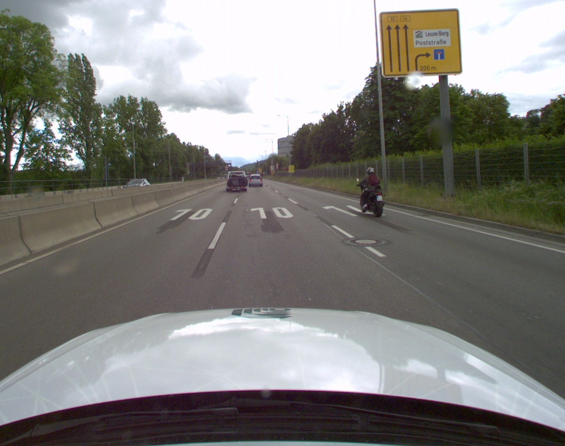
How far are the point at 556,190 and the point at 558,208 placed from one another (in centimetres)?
112

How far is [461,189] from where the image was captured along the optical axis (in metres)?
15.3

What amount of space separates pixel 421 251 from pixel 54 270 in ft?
21.5

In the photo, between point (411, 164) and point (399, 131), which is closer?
point (411, 164)

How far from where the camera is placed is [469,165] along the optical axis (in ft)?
56.5

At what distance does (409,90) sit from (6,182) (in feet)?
144

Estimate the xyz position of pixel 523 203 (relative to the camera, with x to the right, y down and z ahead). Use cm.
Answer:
(633, -57, 1006)

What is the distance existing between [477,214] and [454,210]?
1.15 m

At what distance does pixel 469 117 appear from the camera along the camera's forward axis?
3518cm

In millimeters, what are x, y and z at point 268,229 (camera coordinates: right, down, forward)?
(-422, 140, 10041)

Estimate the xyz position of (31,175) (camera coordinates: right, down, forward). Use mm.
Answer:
(-32587, -5948, 44019)

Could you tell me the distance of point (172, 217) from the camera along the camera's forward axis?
13125 millimetres

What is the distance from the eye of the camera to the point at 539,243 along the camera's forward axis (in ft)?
24.9

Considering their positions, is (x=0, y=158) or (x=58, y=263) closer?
(x=58, y=263)

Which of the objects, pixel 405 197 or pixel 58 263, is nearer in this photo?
pixel 58 263

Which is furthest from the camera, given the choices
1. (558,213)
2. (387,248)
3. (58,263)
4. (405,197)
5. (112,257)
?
(405,197)

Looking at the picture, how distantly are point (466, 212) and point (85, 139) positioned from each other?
5102cm

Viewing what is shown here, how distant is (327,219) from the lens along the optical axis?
11.9 metres

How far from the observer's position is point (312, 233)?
9498 millimetres

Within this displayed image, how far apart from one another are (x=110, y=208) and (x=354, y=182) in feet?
63.9

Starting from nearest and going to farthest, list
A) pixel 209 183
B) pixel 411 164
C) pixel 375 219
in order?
1. pixel 375 219
2. pixel 411 164
3. pixel 209 183

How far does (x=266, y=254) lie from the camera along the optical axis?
23.3 feet

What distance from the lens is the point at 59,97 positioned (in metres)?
30.5
